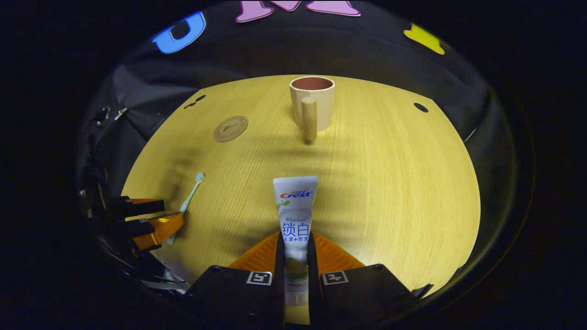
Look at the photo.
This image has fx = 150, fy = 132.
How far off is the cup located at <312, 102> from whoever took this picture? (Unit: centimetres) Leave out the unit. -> 17.5
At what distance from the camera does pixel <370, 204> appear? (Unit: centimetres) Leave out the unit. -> 18.7
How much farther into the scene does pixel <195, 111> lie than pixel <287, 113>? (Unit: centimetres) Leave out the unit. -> 10.1
